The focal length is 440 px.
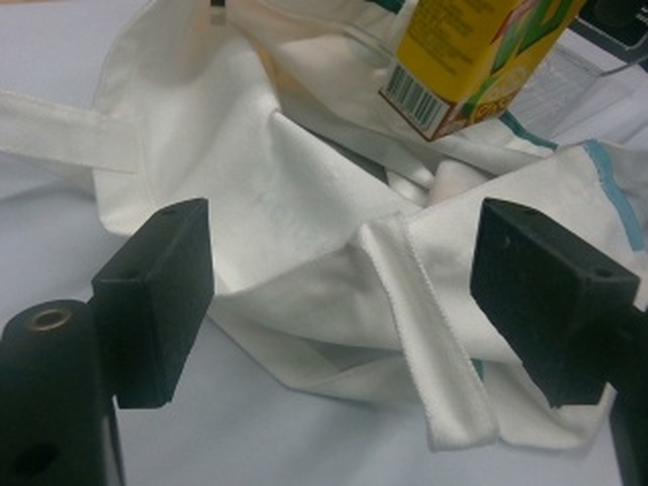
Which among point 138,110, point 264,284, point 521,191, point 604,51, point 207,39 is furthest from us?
point 604,51

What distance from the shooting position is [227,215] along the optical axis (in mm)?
219

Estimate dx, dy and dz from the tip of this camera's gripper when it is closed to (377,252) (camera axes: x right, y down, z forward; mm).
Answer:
(16, 8, 48)

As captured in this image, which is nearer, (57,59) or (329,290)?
(329,290)

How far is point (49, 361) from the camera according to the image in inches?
2.45

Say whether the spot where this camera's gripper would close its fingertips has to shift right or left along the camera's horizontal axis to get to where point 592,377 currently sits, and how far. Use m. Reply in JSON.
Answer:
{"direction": "right", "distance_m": 0.044}

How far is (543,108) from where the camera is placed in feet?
1.281

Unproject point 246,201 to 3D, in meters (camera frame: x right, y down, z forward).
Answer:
(-0.038, -0.020, 0.217)

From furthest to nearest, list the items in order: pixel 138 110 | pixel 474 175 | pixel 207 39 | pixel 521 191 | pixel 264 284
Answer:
1. pixel 474 175
2. pixel 207 39
3. pixel 138 110
4. pixel 521 191
5. pixel 264 284

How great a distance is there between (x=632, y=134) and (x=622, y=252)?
35.2cm

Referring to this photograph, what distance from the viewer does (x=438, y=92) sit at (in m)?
0.199

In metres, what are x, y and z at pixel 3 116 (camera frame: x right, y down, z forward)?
(-0.125, -0.049, 0.167)

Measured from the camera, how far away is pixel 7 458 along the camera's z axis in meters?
0.049

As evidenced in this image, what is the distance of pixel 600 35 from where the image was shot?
549 mm

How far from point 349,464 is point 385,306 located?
73 mm

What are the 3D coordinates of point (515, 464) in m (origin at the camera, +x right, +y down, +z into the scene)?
(0.092, 0.107, 0.212)

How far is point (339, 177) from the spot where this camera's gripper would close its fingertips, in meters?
0.094

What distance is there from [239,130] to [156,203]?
0.182 ft

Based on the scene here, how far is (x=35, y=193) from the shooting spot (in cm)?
23.7

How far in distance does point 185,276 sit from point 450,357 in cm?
9.1

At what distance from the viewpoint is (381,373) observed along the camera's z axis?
201mm

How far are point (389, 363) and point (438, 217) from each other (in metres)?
0.071

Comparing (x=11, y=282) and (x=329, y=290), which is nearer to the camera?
(x=329, y=290)

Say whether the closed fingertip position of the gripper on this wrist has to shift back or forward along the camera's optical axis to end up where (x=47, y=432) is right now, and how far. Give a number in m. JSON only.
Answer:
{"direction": "back", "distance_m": 0.056}

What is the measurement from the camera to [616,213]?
0.701 ft

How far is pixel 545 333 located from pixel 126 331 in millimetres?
75

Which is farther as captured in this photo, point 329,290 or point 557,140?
point 557,140
